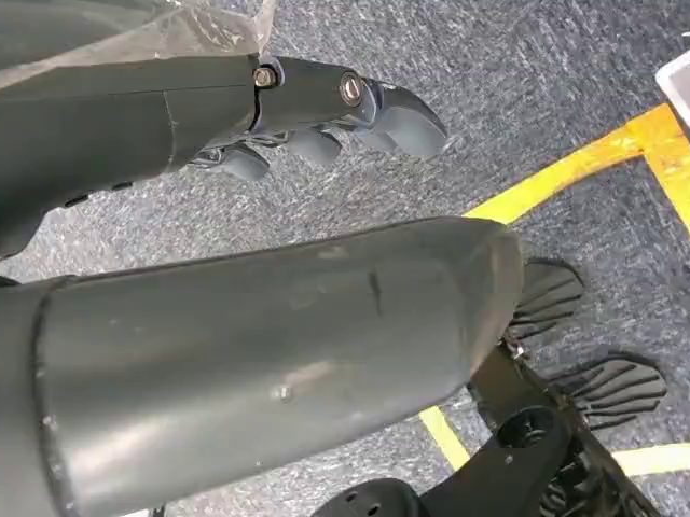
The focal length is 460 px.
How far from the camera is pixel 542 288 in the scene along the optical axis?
2.040 feet

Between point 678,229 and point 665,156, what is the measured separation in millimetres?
86

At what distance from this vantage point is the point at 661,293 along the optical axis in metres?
0.57

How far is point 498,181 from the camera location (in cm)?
60.6

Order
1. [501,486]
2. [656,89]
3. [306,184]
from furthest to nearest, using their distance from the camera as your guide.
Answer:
[306,184], [656,89], [501,486]

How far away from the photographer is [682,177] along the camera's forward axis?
52.8 cm

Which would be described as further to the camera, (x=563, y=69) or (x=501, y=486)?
(x=563, y=69)

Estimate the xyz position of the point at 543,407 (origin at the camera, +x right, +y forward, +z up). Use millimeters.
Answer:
(152, 362, -115)

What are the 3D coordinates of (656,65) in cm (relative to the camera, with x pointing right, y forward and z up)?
(32.6, 50.5, 20.4)

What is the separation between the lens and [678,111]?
510 mm

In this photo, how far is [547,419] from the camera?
35.5 cm

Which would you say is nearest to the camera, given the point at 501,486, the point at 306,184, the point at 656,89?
the point at 501,486

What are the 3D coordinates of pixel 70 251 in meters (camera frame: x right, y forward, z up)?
(-0.610, 0.981, 0.016)

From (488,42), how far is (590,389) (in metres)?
0.47

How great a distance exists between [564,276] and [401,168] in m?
0.25

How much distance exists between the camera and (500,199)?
612 millimetres

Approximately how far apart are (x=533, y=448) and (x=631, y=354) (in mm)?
370

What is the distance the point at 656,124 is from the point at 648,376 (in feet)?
1.01

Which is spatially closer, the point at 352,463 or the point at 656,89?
the point at 656,89

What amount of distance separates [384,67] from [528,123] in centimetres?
19.6

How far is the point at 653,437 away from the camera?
0.63 m

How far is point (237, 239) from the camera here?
0.80m
